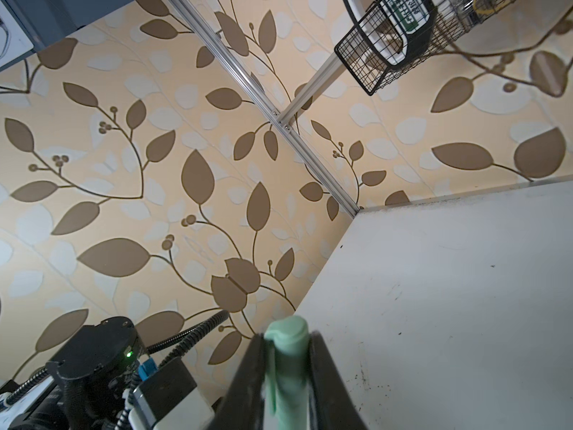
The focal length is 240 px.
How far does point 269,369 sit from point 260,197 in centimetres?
73.6

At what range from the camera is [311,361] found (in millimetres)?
77

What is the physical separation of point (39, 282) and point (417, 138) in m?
0.948

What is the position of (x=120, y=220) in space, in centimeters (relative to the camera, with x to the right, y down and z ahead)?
(-44.3, 1.2, 64.5)

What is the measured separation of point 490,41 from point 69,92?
36.17 inches

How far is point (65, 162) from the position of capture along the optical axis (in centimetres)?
60.6

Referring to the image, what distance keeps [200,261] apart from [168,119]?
0.408m

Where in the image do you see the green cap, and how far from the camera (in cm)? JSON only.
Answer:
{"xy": [287, 375], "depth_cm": 8.5}

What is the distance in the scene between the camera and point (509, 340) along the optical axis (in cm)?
32.4

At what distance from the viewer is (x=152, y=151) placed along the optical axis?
0.688 meters

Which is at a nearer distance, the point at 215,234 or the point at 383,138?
the point at 383,138

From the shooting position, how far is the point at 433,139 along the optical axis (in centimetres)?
54.6

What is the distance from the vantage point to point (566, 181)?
1.337 ft

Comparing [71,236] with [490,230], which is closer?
[490,230]

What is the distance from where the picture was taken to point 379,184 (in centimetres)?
76.1

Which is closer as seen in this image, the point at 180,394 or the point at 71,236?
the point at 180,394

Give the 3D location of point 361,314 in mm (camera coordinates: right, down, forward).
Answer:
(169, 208, 544)

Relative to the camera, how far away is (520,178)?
1.590 feet
